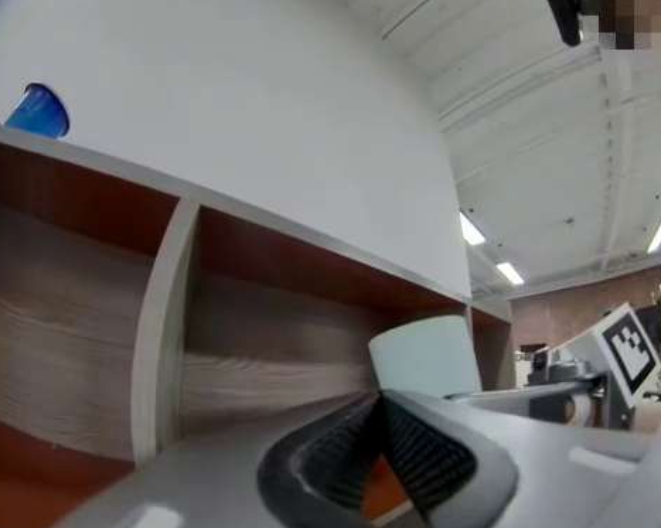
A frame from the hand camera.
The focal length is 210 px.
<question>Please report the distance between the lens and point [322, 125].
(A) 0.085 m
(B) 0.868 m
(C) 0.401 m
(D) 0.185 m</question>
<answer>(C) 0.401 m</answer>
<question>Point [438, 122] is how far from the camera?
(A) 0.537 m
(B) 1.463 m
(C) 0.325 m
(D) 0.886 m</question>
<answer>(D) 0.886 m</answer>
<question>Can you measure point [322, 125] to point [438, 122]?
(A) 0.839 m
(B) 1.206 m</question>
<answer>(A) 0.839 m</answer>
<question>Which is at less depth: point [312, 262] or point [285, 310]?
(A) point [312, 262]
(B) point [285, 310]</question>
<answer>(A) point [312, 262]</answer>
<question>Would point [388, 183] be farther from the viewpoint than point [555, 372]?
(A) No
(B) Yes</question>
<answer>(B) Yes</answer>
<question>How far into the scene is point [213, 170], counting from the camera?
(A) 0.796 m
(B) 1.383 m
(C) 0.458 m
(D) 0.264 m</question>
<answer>(D) 0.264 m</answer>
